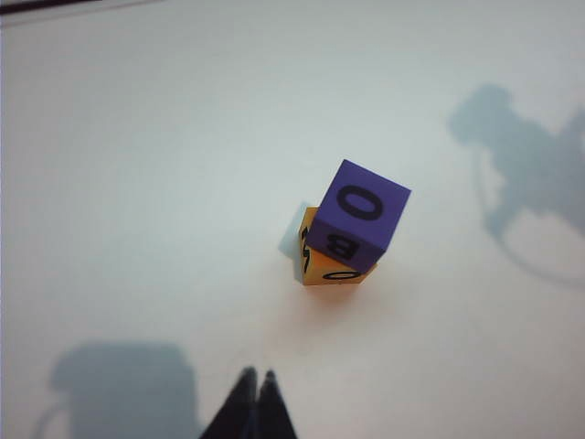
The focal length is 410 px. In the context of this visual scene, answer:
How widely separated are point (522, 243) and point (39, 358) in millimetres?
419

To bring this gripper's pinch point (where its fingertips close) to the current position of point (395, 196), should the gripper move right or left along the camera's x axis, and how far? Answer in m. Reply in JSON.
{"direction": "right", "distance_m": 0.074}

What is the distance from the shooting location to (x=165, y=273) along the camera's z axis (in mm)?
341

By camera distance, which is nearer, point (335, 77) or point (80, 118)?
point (80, 118)

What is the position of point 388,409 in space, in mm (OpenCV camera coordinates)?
(68, 145, 321)

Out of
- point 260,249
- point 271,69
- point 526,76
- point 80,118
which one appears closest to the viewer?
point 260,249

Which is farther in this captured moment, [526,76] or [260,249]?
[526,76]

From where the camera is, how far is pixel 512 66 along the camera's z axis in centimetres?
49.1

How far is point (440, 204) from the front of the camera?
15.84 inches

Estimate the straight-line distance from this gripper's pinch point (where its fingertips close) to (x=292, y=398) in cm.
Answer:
24.1

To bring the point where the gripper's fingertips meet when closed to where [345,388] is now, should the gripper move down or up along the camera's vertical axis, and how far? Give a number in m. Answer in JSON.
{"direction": "down", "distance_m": 0.092}

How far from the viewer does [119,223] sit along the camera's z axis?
0.353 metres

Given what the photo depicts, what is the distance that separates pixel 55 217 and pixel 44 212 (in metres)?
0.010

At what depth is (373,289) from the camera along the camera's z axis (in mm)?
359

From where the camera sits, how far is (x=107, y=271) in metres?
0.336

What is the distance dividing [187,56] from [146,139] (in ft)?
0.355

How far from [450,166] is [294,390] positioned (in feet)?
0.862

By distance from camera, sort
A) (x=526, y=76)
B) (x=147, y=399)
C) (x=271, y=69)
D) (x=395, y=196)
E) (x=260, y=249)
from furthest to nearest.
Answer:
1. (x=526, y=76)
2. (x=271, y=69)
3. (x=260, y=249)
4. (x=147, y=399)
5. (x=395, y=196)

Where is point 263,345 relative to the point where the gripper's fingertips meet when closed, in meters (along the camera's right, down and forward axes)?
(-0.020, 0.061, 0.233)

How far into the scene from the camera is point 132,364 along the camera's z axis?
31.1 centimetres

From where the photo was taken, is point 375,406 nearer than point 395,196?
No

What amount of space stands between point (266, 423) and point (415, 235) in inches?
12.89

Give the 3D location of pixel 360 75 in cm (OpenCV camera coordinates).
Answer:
(6.6, -15.9, 45.4)

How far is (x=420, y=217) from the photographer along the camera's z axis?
1.292 feet

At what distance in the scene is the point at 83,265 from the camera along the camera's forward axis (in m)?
0.335

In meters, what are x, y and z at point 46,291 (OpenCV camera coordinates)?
(-0.197, 0.055, 0.324)

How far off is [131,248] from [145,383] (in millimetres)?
108
